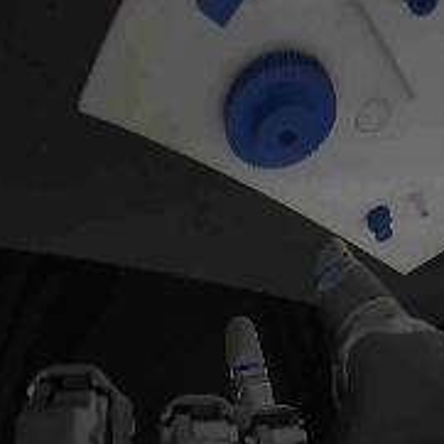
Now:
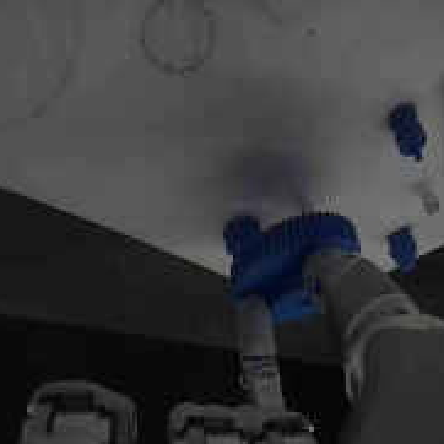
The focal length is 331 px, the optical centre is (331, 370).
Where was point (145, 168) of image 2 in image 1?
[336, 178]
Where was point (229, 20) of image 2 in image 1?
[396, 106]
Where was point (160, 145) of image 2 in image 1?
[347, 166]
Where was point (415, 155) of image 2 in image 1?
out of view
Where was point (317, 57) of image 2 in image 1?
[434, 118]
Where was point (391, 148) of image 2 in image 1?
out of view
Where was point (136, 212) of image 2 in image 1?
[321, 204]
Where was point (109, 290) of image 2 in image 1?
[283, 258]
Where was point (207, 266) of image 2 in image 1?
[350, 239]
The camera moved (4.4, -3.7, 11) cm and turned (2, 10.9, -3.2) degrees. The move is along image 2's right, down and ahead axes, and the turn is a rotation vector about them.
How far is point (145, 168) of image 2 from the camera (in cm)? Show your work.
Same point in image 1: (336, 178)
Lens distortion: too large to triangulate
Estimated depth ≈ 11.6 cm
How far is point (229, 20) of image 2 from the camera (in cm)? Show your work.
Same point in image 1: (396, 106)
Lens distortion: too large to triangulate
Estimated depth ≈ 7.7 cm
